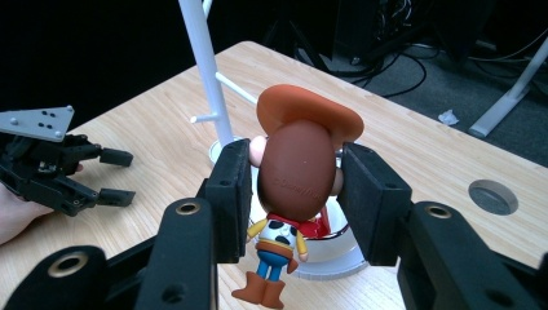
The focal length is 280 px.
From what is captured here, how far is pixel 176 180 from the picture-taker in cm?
39.0

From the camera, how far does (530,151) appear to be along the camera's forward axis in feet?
3.753

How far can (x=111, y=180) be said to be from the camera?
40.0cm

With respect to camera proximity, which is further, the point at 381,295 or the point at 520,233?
the point at 520,233

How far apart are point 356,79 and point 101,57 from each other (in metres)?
1.204

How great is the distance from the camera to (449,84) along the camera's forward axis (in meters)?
1.448

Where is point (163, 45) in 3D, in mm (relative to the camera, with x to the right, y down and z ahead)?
(-392, -388, 996)

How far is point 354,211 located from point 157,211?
32.9cm

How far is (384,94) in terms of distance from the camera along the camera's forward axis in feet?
4.741

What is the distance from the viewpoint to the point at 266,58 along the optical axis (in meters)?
0.581

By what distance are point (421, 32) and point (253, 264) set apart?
185.6cm

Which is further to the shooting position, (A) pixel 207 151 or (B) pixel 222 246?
(A) pixel 207 151

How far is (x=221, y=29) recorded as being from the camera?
120.5 centimetres

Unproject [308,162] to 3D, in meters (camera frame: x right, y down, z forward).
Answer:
(0.010, 0.002, 0.081)

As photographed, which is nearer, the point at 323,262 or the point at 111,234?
the point at 323,262

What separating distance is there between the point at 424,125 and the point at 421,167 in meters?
0.082

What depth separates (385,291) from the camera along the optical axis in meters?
0.271

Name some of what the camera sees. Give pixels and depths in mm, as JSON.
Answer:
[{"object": "cowboy figurine", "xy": [294, 187], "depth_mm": 79}, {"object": "bowl", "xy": [335, 252], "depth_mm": 237}]
